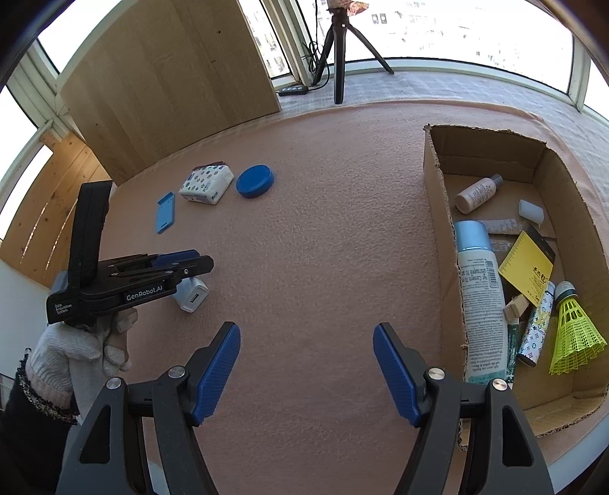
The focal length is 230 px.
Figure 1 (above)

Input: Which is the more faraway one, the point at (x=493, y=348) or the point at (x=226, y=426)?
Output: point at (x=226, y=426)
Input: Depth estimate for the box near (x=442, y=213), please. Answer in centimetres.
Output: 15.3
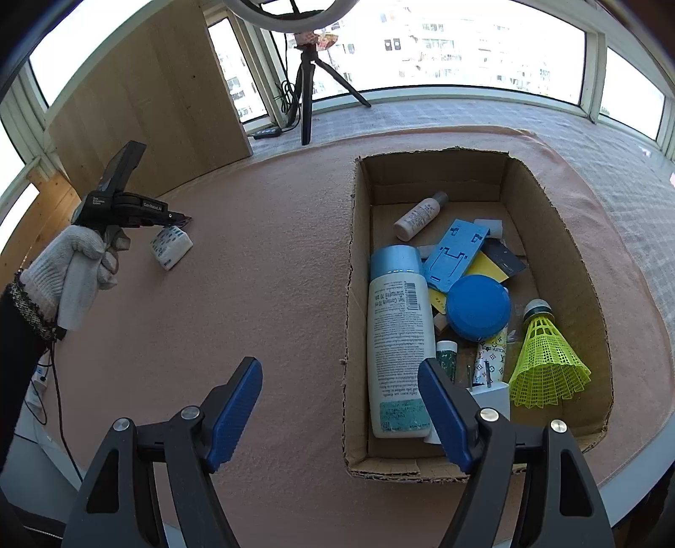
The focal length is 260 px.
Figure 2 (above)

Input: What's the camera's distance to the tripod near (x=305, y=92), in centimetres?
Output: 35.0
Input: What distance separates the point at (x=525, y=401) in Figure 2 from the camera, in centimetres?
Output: 14.0
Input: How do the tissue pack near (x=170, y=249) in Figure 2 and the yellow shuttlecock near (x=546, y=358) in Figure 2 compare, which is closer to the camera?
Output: yellow shuttlecock
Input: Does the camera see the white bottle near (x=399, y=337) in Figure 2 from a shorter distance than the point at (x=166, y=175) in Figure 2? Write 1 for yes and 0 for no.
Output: 1
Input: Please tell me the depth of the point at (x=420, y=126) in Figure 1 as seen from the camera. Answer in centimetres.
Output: 26.1
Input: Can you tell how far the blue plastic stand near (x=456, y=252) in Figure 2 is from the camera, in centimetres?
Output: 20.3
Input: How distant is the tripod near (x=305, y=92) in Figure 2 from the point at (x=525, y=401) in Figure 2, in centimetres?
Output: 51.0
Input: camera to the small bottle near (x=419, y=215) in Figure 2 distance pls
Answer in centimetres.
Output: 22.2
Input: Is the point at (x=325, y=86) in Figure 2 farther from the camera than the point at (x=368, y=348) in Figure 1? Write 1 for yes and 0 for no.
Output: 1
